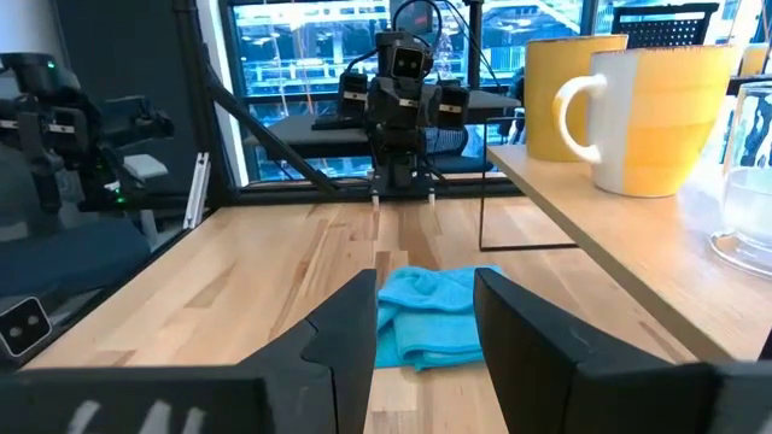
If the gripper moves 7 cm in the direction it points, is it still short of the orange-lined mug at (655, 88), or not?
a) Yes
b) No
a
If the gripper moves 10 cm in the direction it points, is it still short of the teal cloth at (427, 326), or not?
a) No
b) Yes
b
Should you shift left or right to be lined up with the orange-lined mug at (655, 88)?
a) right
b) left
a
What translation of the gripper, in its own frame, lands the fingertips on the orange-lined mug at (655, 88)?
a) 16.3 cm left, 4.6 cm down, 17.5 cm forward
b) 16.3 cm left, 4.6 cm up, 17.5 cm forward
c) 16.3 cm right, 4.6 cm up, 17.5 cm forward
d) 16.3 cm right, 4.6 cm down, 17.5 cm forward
c
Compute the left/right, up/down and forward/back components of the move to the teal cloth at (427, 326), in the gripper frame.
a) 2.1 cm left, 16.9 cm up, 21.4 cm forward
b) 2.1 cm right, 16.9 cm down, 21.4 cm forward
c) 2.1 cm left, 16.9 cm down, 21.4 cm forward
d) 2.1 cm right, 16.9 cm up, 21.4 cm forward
b
